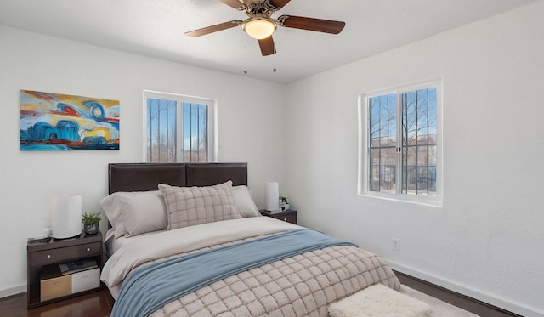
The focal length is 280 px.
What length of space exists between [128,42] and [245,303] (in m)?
2.73

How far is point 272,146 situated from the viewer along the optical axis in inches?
175

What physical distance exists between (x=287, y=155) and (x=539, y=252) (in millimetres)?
3066

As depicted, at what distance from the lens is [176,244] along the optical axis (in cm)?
212

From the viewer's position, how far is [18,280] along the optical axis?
2.61 m

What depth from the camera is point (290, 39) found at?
284 centimetres

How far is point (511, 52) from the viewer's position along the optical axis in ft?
7.55

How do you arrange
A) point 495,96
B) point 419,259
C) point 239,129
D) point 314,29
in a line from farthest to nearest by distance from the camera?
point 239,129, point 419,259, point 495,96, point 314,29

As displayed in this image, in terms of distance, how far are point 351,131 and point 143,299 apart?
2.89m

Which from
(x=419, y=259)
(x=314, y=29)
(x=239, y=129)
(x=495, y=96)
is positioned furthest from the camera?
(x=239, y=129)

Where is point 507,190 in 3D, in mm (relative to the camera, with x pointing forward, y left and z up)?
(2322, -1938, -265)

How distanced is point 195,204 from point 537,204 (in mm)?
2873

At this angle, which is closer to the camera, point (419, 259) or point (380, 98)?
point (419, 259)

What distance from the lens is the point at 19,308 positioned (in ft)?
7.73

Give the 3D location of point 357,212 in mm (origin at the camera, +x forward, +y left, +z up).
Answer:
(3508, -1060, -665)

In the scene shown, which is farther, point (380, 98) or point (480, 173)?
point (380, 98)

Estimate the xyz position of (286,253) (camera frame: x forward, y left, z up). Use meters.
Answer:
(2.01, -0.11, -0.68)

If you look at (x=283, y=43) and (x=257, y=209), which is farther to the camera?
(x=257, y=209)

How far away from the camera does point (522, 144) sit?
2258 mm

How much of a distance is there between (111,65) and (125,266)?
2211 mm

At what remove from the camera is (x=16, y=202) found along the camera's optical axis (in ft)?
8.54

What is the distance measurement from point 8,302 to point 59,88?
6.49ft

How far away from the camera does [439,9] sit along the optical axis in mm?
2268
